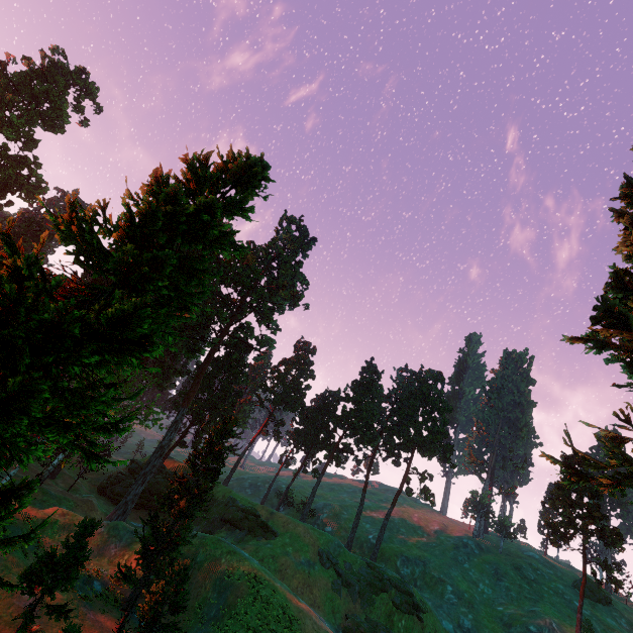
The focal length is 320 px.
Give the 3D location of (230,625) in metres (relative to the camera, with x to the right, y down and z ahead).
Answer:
(-7.20, 25.81, 27.24)

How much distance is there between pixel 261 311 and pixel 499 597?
196 ft

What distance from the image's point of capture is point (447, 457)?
56.3m

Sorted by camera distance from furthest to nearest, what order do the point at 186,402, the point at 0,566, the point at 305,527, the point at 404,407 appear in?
the point at 404,407 → the point at 305,527 → the point at 186,402 → the point at 0,566

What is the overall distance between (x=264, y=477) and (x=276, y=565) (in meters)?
39.7

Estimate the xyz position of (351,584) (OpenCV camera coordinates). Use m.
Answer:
(4.46, 34.03, 41.41)

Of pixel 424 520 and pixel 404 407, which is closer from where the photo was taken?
pixel 404 407

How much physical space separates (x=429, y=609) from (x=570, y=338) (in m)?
39.8

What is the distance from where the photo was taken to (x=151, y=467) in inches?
1521

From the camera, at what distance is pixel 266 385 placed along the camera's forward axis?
59646 mm

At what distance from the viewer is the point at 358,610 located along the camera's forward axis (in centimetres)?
3955

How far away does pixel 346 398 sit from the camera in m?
58.4

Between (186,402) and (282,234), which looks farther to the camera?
(282,234)

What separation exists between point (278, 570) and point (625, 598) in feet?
264

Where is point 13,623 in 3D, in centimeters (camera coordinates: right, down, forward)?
(-1701, 1721, 1828)

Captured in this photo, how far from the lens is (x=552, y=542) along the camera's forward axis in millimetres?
44749

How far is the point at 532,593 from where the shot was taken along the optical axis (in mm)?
53621

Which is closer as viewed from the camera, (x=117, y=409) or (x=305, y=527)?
(x=117, y=409)

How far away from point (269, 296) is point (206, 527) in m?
35.3

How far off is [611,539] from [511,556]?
102 feet

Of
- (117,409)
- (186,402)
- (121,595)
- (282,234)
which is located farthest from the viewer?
(282,234)

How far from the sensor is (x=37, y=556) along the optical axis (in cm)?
2503

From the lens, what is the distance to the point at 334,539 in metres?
47.1
